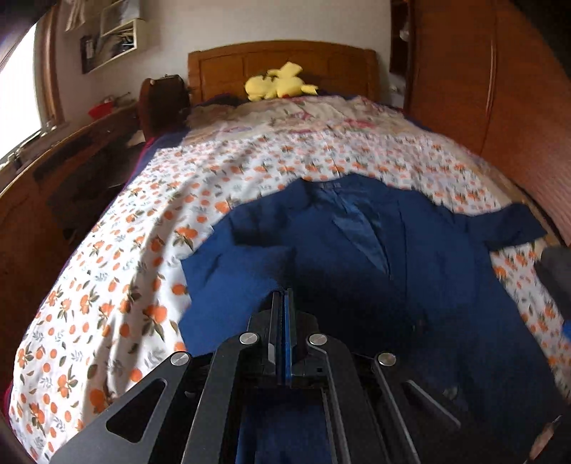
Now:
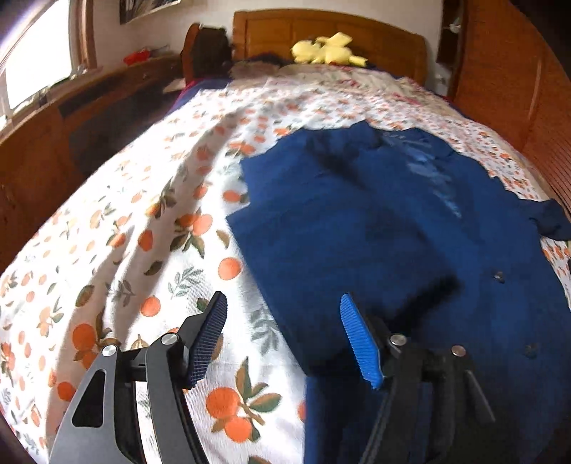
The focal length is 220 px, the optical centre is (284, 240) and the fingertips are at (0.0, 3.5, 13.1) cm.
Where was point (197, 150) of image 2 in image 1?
[151, 242]
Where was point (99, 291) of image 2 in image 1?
[101, 367]
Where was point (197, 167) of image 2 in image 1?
[152, 260]
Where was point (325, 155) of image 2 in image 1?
[254, 234]
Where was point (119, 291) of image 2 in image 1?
[114, 367]
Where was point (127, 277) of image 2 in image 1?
[118, 357]
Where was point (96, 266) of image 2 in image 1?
[95, 349]
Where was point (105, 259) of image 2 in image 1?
[100, 345]
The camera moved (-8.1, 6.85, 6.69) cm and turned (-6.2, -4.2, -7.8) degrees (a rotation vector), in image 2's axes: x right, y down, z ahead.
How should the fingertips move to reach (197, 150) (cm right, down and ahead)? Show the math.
In image 1: (151, 242)
Lens distortion: too large to triangulate
Depth by eye ~ 28.8 cm
Right of the camera ~ -12.9 cm
Down from the camera ~ -13.3 cm
From the fingertips = (right, down, depth) - fingertips = (-12.9, -13.3, 28.8) - (0.0, 3.5, 13.1) = (-12.9, -16.8, 15.7) cm
Between the fingers? no
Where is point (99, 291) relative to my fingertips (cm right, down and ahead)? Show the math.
In image 1: (101, 367)
Lens distortion: too large to triangulate
Depth by eye ~ 14.4 cm
Right of the camera ~ -17.0 cm
Down from the camera ~ 4.7 cm
From the fingertips = (right, down, depth) - fingertips = (-17.0, 4.7, 14.4) - (0.0, 3.5, 13.1) = (-17.0, 1.2, 1.3) cm
Between the fingers? no
